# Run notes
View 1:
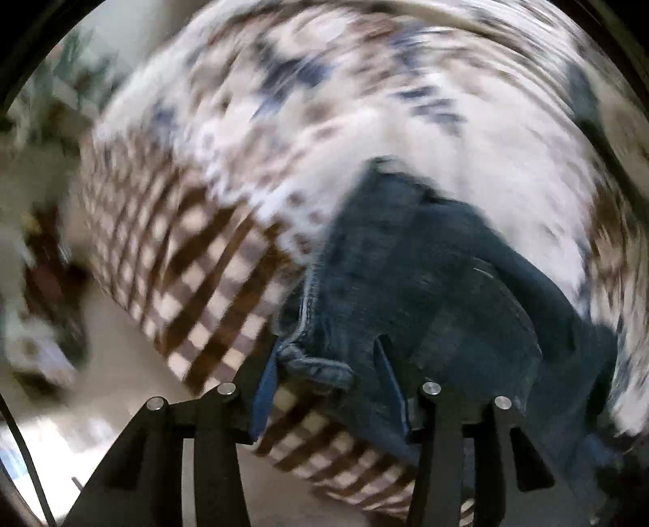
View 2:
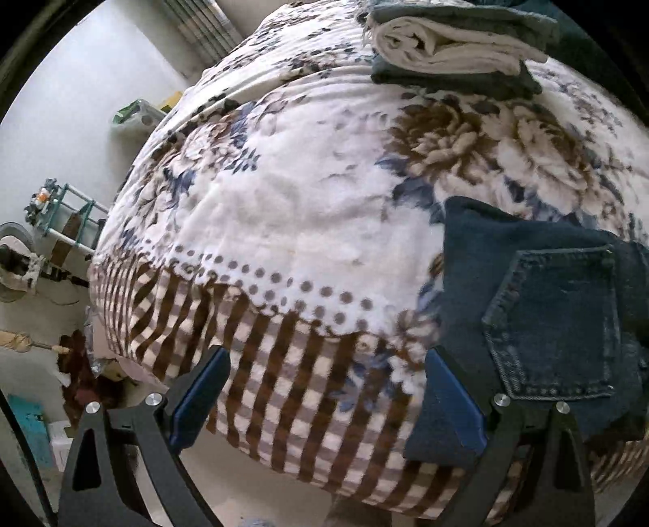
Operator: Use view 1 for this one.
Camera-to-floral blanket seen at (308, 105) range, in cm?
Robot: about 22 centimeters
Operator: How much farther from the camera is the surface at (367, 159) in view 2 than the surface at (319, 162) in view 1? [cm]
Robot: 6 centimeters
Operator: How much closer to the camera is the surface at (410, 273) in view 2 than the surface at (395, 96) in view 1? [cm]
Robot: 3 centimeters
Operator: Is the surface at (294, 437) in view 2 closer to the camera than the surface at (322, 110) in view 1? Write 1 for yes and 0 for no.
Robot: 1
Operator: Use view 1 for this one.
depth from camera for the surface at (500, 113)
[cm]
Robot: about 24 centimeters
